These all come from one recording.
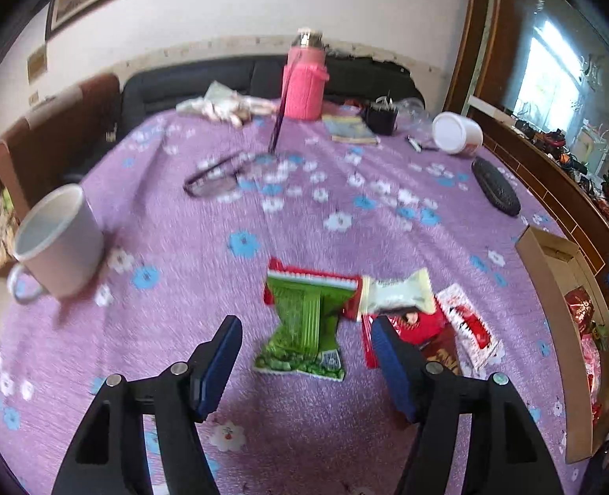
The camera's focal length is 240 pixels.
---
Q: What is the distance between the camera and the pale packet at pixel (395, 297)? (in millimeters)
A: Somewhere near 149 mm.
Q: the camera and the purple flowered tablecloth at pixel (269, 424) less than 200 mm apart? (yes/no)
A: Yes.
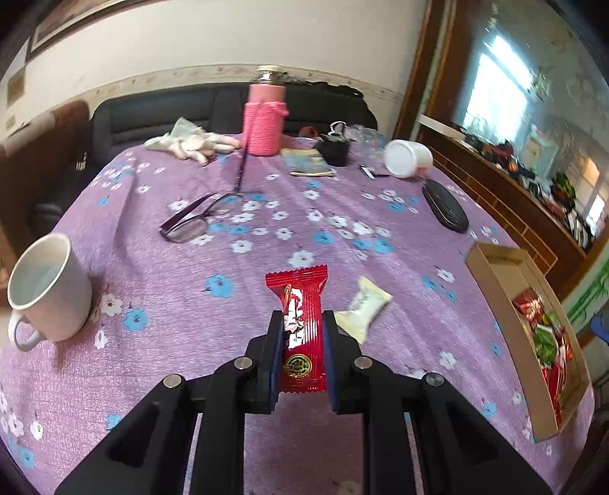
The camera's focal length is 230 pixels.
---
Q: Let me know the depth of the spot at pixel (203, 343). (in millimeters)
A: That's 161 mm.
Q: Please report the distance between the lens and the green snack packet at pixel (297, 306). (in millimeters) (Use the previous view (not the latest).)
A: The depth is 131 mm.
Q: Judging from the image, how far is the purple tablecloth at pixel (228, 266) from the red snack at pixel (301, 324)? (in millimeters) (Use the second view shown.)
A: I get 132 mm.
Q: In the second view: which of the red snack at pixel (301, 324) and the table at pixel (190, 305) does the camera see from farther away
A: The table is farther.
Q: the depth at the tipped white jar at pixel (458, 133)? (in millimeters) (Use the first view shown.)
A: Around 358 mm.
